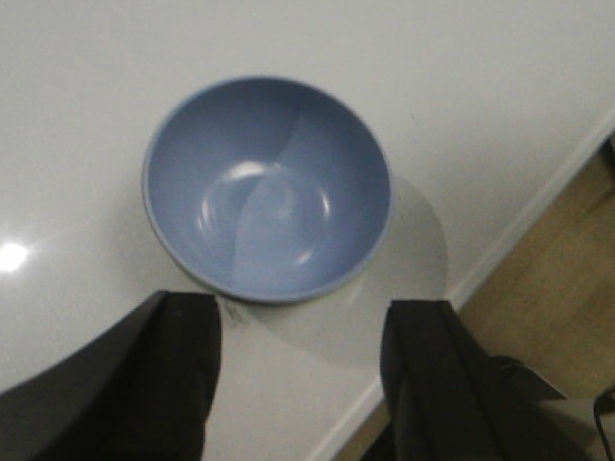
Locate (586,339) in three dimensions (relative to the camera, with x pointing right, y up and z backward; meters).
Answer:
(0.547, -0.212, -1.086)

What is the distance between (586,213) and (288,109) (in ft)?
3.405

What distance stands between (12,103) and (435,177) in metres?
0.299

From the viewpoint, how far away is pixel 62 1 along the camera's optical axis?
41.2cm

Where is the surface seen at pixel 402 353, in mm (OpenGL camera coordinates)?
(17, -22, -97)

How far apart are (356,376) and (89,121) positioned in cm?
24.8

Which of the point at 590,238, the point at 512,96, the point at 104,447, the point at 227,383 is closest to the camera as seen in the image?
the point at 104,447

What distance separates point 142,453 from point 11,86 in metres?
0.386

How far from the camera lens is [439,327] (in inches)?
4.06

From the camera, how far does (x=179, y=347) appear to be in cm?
9.8

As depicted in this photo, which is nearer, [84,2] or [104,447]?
[104,447]

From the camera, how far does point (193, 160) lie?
318 millimetres

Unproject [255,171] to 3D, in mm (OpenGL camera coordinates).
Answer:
(-33, 37, -343)

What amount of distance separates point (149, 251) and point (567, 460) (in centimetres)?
30.8

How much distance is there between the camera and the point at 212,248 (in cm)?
31.3

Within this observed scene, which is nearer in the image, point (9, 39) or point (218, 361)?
point (218, 361)

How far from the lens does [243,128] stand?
333mm

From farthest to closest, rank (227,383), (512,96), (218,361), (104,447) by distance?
(512,96)
(227,383)
(218,361)
(104,447)

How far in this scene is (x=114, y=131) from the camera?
0.376m

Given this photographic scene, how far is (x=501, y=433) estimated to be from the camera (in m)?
0.077

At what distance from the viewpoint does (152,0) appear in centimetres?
41.2

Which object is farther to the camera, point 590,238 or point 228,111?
point 590,238

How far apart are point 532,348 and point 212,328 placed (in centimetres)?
109.3
